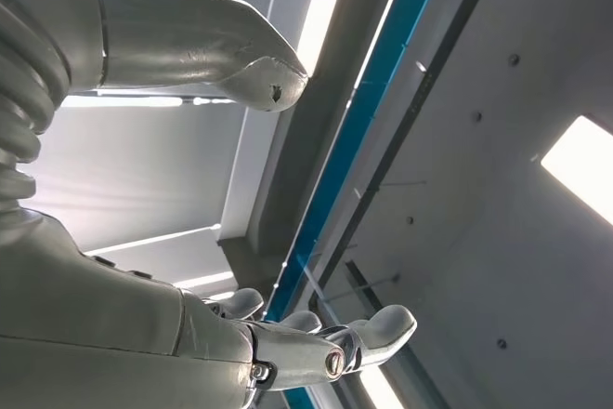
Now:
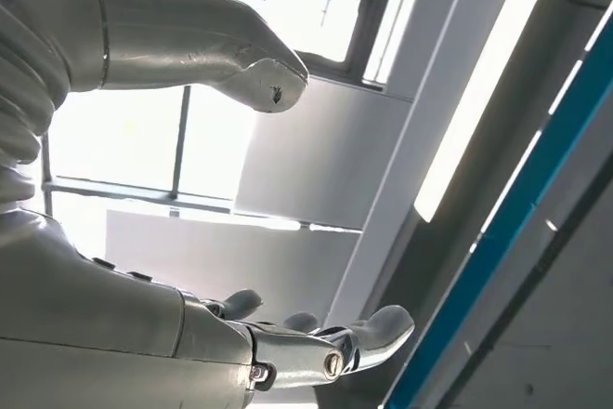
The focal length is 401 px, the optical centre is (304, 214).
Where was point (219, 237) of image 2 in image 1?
[93, 124]
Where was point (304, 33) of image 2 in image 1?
out of view
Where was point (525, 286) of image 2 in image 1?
[401, 129]
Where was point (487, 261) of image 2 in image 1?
[366, 107]
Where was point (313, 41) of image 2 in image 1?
out of view
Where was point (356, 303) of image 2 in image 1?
[254, 174]
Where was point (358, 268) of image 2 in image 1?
[250, 138]
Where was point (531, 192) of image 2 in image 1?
[402, 32]
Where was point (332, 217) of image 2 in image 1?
[215, 87]
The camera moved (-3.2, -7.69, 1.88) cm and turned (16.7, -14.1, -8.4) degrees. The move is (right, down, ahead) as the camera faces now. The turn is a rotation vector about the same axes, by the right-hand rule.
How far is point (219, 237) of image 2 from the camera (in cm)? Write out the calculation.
Match in image 1: (93, 124)
Lens distortion: small
Corrected for the turn = (93, 124) rotated by (-16.7, 14.1, 8.4) degrees = (216, 225)
Shift in y = 225 - 237 = -12 px
Pixels from centre = 225 - 214 = 11 px
Depth = (focal length × move down - pixels from centre × move ahead) / shift = (401 × (-7.69) - 11 × 1.88) / (-12) = (-3083.69 - 20.68) / (-12) = -3104.37 / (-12) = 258.7 cm
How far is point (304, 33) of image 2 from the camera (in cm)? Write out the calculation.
Match in image 1: out of view, so can't triangulate
Estimated depth ≈ 220.1 cm
